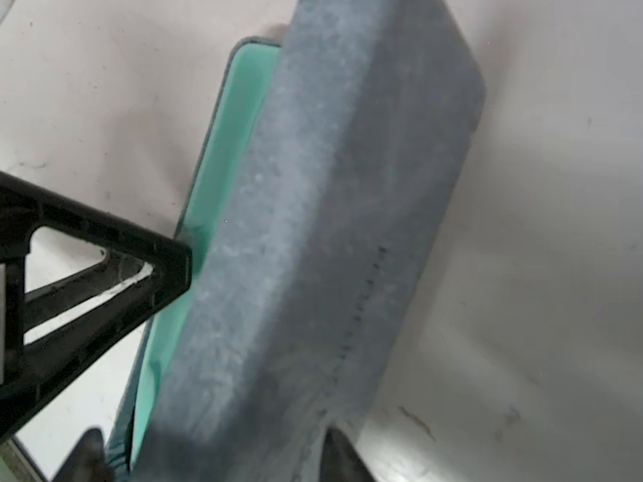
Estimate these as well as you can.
I need the actual distance from point x=109, y=343 to point x=135, y=153, not the on-screen one.
A) 4 centimetres
B) 9 centimetres
C) 18 centimetres
D) 36 centimetres
B
I need the actual distance from point x=145, y=64 to point x=527, y=375, not the on-screen one.
A) 72 centimetres
B) 35 centimetres
C) 148 centimetres
D) 17 centimetres
D
I need the actual distance from point x=71, y=66 to point x=122, y=14, not the on-screen one.
4 centimetres
what is distance of point x=563, y=79 to the camera
A) 14 centimetres
B) 36 centimetres
C) 57 centimetres
D) 23 centimetres
A
At what distance from the camera does point x=109, y=343 appear?
A) 65 centimetres
B) 14 centimetres
C) 39 centimetres
D) 23 centimetres
B
